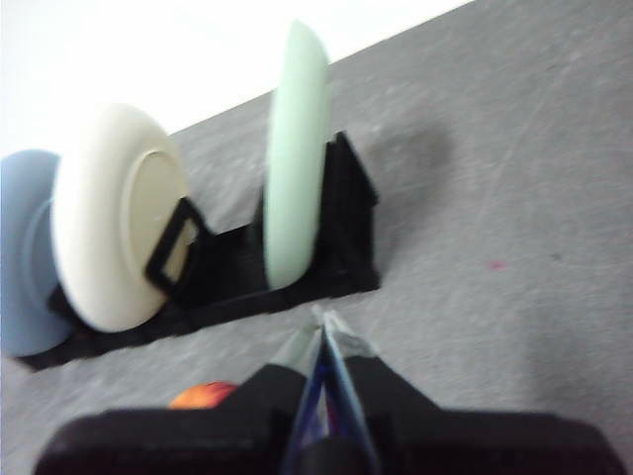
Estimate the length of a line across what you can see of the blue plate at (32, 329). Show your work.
True span ≈ 18.8 cm
Edge pixels: (35, 150), (35, 353)
Apparent span = 353 − 150 = 203 px
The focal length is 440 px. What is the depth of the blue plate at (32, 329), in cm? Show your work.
Distance from the camera = focal length × true span ÷ apparent span = 440 × 18.8 ÷ 203 = 40.7 cm
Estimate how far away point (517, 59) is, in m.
0.485
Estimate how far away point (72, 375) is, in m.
0.446
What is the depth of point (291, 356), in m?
0.099
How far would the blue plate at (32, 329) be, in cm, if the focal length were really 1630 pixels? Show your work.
Distance from the camera = focal length × true span ÷ apparent span = 1630 × 18.8 ÷ 203 = 151.0 cm
